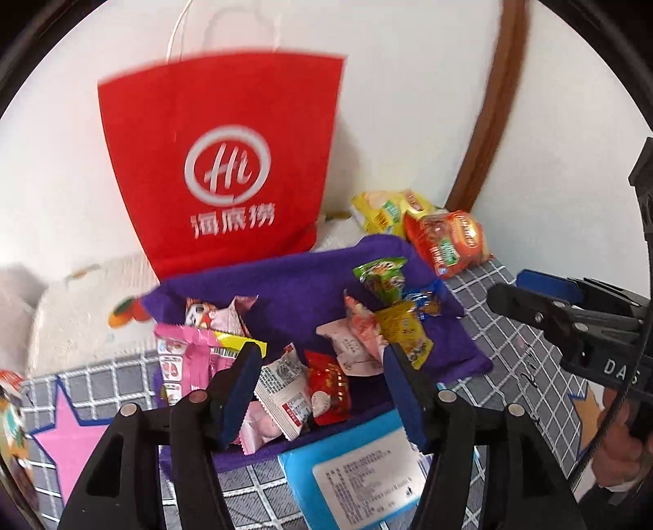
Operator: how far is the surface at 377,121 from the surface at 442,88 in real life
Measure in inches.
Robot: 7.0
Operator: Give me the range from the camera to the surface at 409,458. Measure in inches.
Robot: 5.9
Operator: What's the z-distance of the surface at 177,333 from the camera (inches)?
Robot: 7.5
Operator: Which of the two, the surface at 265,133 or the surface at 442,88, is further from the camera?
Robot: surface at 442,88
Operator: Is the distance from the camera to the surface at 147,231 smaller than the distance from the camera to the surface at 377,121? Reply YES or NO.
Robot: YES
Operator: How far is the surface at 262,139 from me, looking through this camera (inches)?
Robot: 7.9
